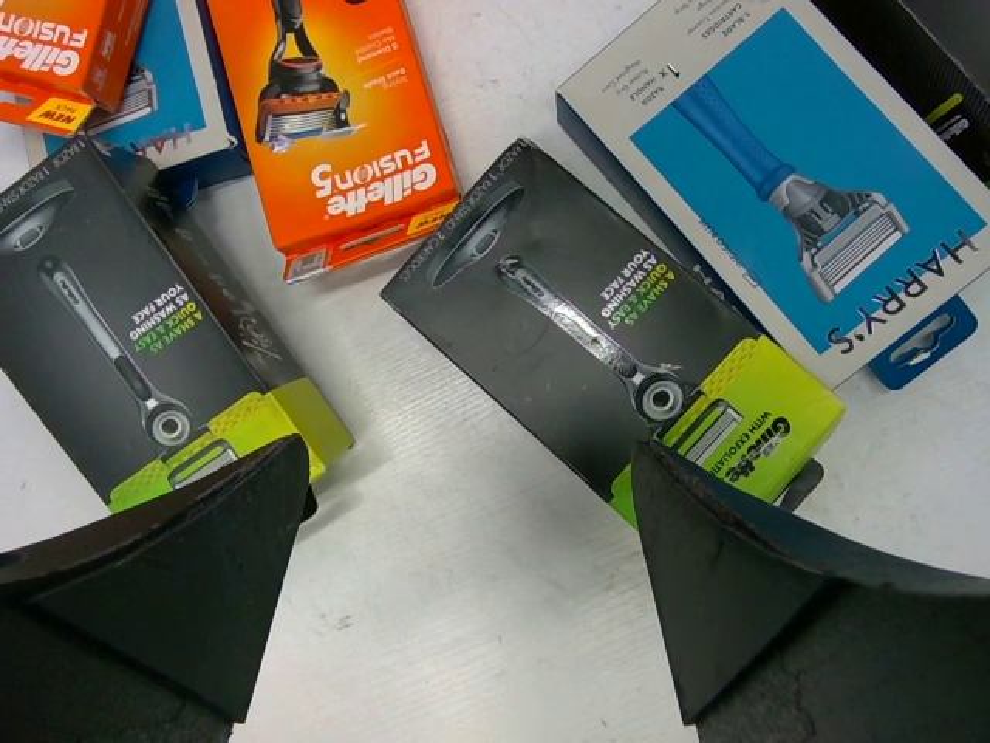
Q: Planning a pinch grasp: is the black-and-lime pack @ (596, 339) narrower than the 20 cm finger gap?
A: yes
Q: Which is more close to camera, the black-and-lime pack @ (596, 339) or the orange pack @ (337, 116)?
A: the black-and-lime pack
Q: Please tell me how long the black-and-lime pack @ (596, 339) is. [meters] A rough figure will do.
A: 0.18 m.
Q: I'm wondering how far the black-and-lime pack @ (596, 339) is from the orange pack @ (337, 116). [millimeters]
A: I'd say 179 mm.
